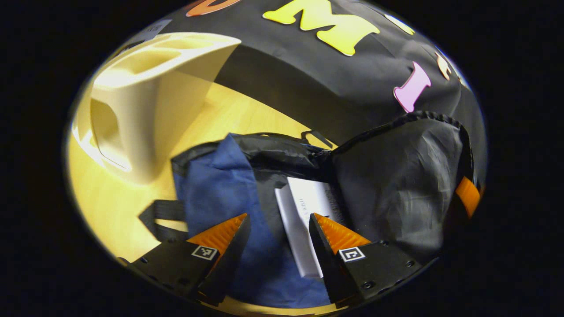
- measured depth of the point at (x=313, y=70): 33 centimeters
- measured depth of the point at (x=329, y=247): 8 centimeters
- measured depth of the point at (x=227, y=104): 32 centimeters
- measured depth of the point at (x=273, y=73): 34 centimeters
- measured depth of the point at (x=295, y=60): 31 centimeters
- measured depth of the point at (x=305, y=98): 40 centimeters
